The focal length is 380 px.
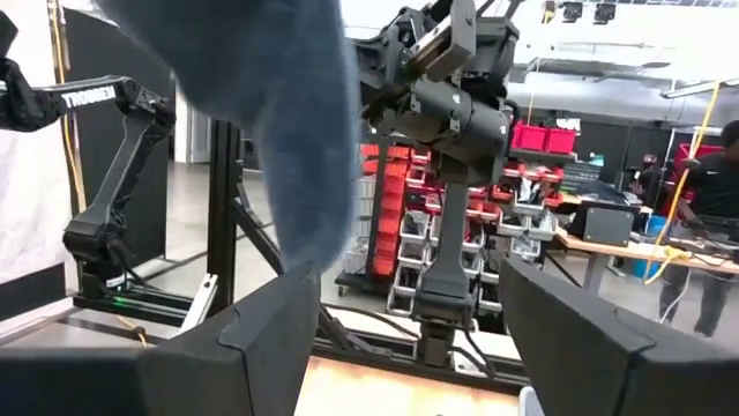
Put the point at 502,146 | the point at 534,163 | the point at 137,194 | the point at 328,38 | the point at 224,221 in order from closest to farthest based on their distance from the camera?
the point at 328,38 < the point at 502,146 < the point at 224,221 < the point at 534,163 < the point at 137,194

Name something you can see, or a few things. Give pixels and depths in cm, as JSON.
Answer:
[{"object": "hat", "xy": [277, 116], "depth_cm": 15.1}]

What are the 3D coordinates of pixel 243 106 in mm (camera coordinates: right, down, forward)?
(-53, -43, 154)

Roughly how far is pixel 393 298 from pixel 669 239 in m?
1.64

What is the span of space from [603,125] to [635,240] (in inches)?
109.22

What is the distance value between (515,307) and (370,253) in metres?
2.68

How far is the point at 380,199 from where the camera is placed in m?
2.67

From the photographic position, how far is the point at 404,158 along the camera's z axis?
2.51 meters

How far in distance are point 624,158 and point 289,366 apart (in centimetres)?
511.8

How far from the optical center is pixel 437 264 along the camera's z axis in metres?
0.56

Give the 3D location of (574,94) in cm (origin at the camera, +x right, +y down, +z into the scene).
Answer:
(250.3, -142.6, 454.3)

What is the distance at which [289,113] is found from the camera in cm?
15.0

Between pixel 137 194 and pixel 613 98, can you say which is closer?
pixel 137 194

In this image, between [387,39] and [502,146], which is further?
[502,146]

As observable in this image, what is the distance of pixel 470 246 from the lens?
215.4 cm

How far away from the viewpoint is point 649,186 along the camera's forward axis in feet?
12.68

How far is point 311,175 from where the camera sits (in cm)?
15.6

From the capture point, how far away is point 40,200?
79.25 inches
